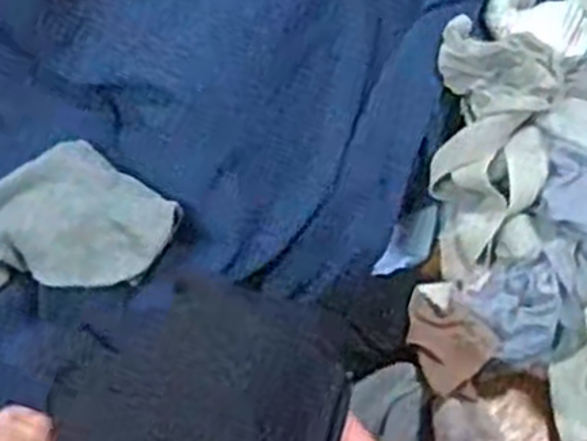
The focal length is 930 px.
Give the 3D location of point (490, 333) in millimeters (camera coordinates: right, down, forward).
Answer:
(133, 76, 624)

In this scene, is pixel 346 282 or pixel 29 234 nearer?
pixel 29 234

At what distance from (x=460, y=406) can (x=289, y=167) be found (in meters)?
0.196

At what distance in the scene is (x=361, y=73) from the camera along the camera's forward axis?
2.112 ft

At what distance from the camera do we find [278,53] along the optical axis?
62.0 centimetres

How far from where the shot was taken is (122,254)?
1.927 ft

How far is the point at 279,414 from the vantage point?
626 millimetres

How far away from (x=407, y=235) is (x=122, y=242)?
8.92 inches

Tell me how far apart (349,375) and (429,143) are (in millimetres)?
175

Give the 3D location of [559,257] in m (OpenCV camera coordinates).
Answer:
(0.180, 0.025, 0.616)

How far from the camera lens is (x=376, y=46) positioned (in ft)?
2.127

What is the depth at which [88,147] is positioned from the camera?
602 mm

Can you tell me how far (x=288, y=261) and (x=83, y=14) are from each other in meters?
0.211

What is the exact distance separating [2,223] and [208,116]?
14.3 cm

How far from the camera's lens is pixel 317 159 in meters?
0.641

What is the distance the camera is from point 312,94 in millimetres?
630

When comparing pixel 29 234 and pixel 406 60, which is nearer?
pixel 29 234

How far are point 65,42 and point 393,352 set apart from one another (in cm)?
29.4

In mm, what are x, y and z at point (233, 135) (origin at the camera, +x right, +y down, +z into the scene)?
(-39, -57, 623)

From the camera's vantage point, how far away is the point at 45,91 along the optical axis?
23.84 inches
